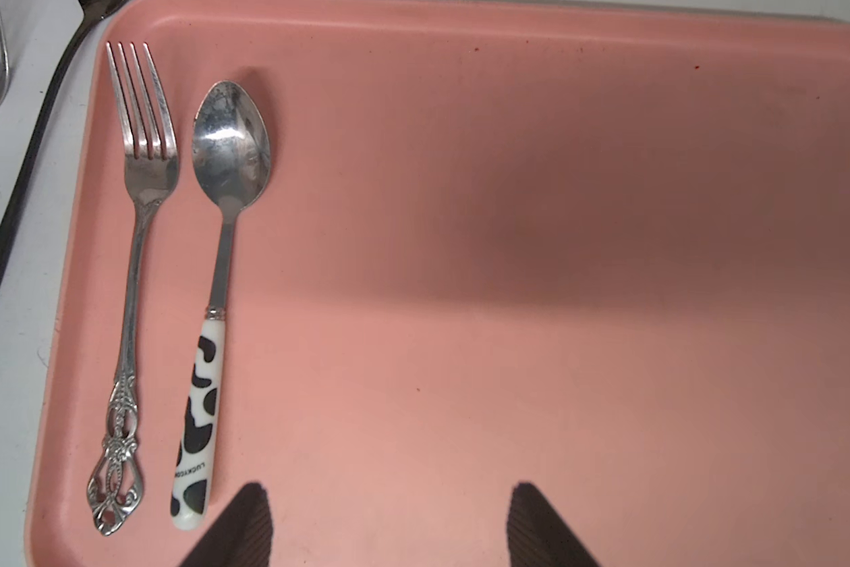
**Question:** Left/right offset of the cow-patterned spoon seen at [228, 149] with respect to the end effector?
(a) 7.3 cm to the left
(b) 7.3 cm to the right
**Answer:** (a) 7.3 cm to the left

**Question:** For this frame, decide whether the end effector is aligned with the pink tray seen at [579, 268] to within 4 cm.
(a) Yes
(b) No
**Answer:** (b) No

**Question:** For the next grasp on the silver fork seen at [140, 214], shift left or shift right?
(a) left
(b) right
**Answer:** (a) left

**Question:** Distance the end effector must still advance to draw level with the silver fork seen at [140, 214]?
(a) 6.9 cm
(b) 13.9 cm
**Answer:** (b) 13.9 cm

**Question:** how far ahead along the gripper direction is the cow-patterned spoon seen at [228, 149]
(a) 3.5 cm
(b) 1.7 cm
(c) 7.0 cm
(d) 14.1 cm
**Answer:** (d) 14.1 cm

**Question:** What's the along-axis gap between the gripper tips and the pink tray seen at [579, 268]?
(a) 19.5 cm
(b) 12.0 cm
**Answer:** (b) 12.0 cm

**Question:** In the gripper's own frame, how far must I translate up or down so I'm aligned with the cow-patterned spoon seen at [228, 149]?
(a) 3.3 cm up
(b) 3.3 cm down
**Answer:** (a) 3.3 cm up

